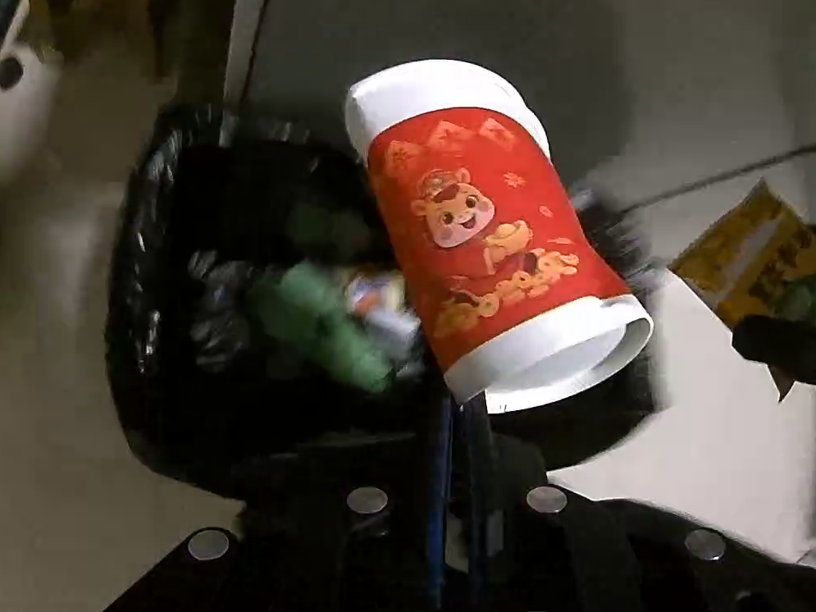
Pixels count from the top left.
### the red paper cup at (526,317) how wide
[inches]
It measures about 1.7 in.

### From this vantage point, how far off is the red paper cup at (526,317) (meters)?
It's roughly 0.099 m from the lens.

